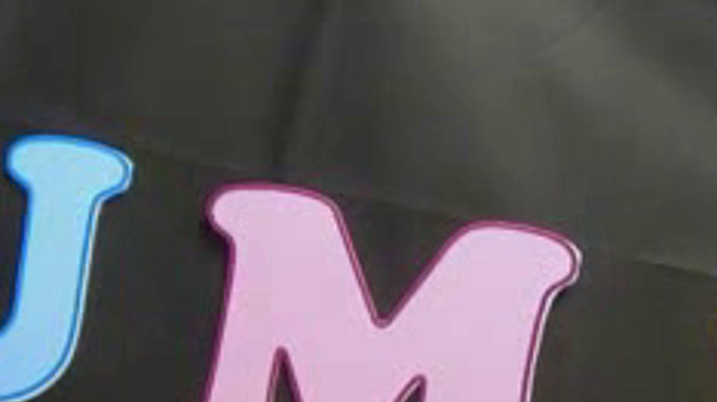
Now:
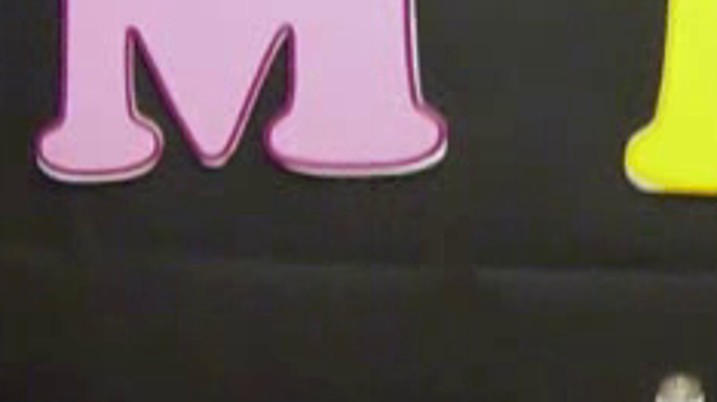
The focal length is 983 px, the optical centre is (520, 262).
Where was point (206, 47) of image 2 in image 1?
[346, 380]
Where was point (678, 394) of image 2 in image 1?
out of view
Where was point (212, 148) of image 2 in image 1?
out of view
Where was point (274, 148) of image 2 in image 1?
out of view
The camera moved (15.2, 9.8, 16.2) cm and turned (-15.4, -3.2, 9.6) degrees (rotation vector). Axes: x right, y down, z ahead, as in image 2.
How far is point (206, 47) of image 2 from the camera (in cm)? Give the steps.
Match in image 1: (346, 380)
Lens distortion: too large to triangulate
Estimated depth ≈ 77.4 cm
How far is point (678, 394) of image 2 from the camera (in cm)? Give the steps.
Match in image 1: out of view, so can't triangulate
Estimated depth ≈ 61.3 cm
